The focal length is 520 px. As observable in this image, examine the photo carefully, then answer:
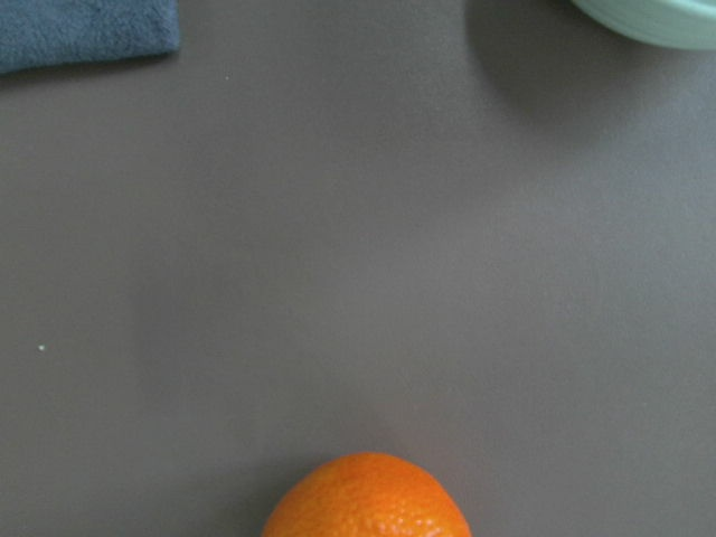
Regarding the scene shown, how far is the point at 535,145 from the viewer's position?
20.4 centimetres

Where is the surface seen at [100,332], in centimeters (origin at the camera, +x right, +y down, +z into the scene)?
(-10.3, 2.6, 20.6)

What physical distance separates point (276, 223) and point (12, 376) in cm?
12.3

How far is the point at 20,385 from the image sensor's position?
20.6 cm

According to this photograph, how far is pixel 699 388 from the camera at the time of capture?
0.20 meters

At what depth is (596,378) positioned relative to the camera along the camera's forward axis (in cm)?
19.7

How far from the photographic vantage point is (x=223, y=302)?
205mm

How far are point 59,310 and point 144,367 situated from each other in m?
0.04

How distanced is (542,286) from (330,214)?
0.09 meters

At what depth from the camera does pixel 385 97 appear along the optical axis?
0.681ft

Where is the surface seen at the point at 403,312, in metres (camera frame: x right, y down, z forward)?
(0.017, 0.018, 0.202)

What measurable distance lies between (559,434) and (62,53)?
24.5 centimetres

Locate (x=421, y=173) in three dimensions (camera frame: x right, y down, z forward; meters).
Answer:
(0.024, -0.037, 0.205)

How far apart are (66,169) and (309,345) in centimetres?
12.3

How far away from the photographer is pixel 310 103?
0.685 feet

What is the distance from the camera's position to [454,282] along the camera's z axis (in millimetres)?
202

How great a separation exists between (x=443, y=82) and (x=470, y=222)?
57 mm

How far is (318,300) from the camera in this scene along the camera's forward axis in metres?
0.20
